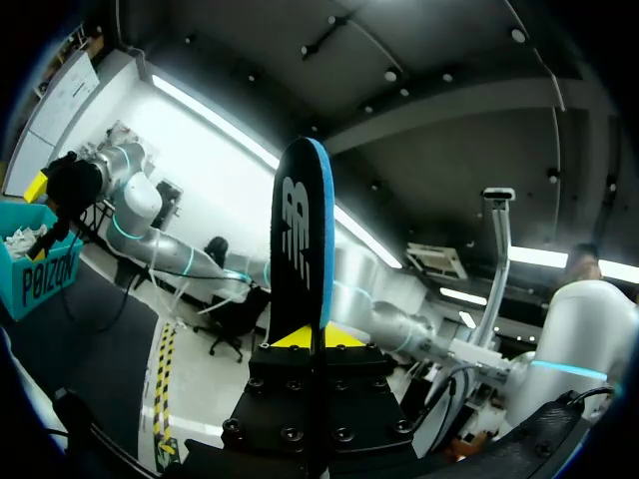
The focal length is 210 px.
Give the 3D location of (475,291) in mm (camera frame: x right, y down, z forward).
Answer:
(3458, 1033, 3702)

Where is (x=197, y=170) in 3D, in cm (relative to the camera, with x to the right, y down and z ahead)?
(-180.2, -110.3, 255.2)

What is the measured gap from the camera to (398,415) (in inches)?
2.06

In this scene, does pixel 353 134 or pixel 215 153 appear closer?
pixel 353 134

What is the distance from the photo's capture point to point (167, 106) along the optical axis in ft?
6.912

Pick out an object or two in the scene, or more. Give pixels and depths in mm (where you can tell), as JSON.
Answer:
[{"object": "teal shoebox", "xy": [31, 270]}, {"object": "insole", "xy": [299, 239], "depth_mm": 138}]

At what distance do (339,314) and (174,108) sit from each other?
3.756m

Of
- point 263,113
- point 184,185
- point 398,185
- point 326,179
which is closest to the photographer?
point 326,179

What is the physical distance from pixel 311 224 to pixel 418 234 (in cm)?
453.8

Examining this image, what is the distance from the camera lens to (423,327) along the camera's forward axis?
507mm

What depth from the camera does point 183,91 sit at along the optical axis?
1.917m

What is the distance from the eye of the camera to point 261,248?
3.241 metres

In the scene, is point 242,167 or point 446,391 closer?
point 446,391

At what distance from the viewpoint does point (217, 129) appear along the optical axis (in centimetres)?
262.9

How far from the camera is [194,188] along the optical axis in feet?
8.382

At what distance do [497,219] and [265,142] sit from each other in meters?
2.966

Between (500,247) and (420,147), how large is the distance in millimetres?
2356

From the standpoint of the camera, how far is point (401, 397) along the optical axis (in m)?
3.052
